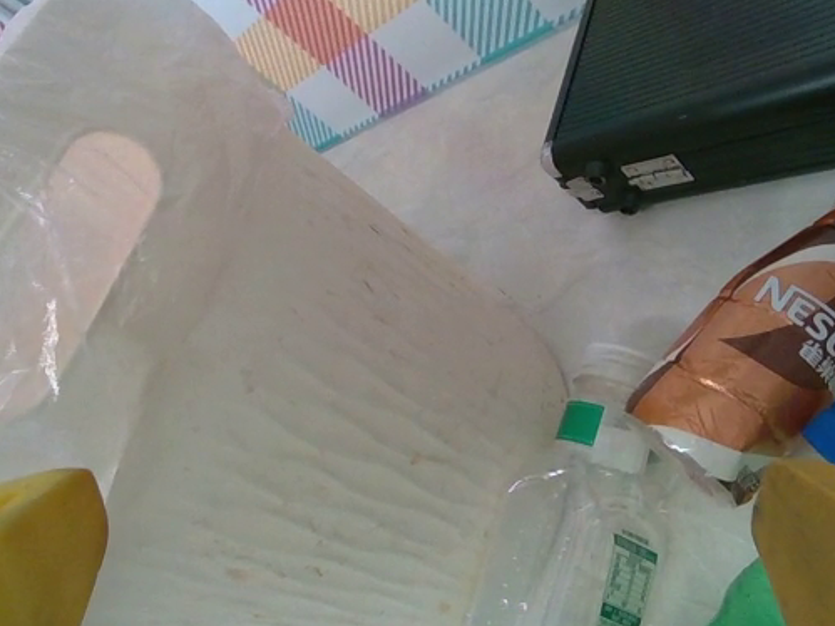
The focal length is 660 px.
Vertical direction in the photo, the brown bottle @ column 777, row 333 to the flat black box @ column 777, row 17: up.
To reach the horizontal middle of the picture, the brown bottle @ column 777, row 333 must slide left.
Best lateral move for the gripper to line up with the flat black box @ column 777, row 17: right.
